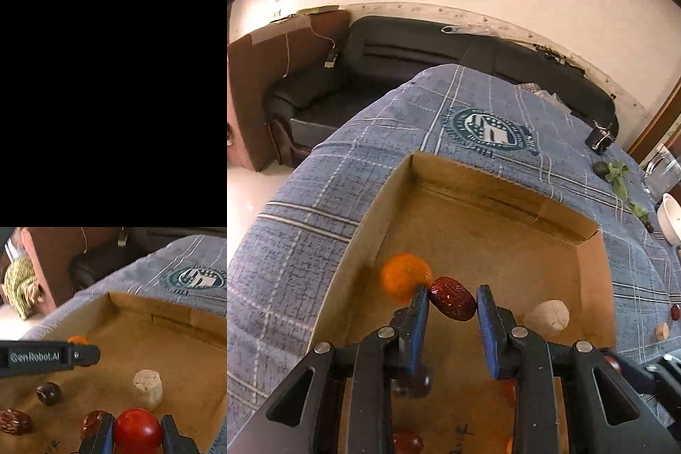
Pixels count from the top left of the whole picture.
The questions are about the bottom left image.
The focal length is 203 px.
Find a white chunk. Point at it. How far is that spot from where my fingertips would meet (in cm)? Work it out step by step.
Where the fingertips would meet: pixel (137, 422), depth ≈ 12.9 cm
White chunk: pixel (147, 390), depth ≈ 16.0 cm
Forward = object depth - fingertip depth = 16.0 - 12.9 = 3.1 cm
Right of the fingertips ≈ 0.9 cm
Down from the fingertips ≈ -1.9 cm
Total distance = √(forward² + right² + down²) = √(3.1² + 0.9² + (-1.9)²) = 3.7 cm
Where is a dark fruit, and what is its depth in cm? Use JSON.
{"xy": [47, 393], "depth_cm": 18.9}
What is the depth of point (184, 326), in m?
0.23
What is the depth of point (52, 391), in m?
0.19
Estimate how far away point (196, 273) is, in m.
0.35
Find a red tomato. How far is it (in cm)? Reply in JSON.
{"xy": [138, 433], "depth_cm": 10.2}
